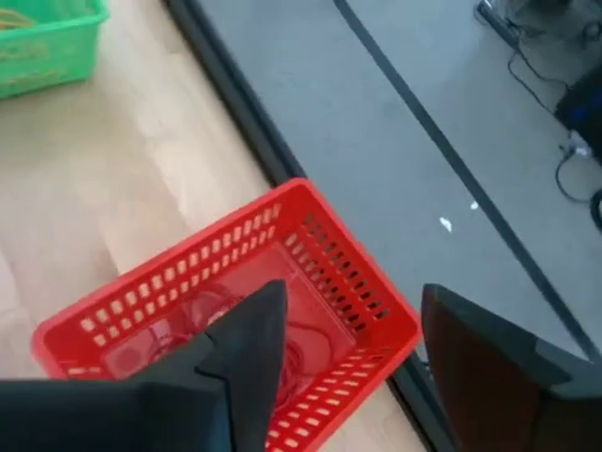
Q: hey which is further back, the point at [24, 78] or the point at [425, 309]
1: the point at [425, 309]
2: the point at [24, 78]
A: 2
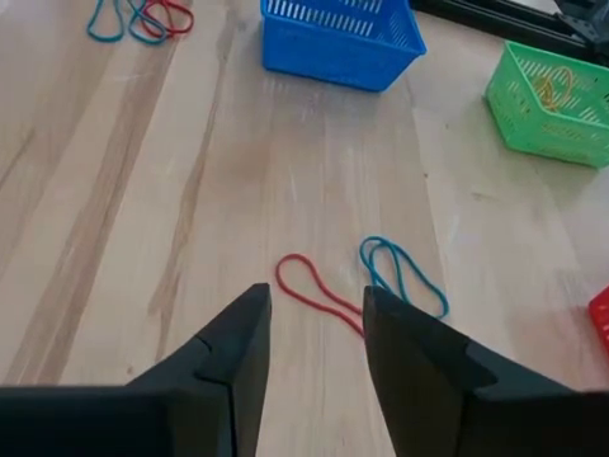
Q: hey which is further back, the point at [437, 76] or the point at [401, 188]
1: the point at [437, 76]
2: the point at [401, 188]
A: 1
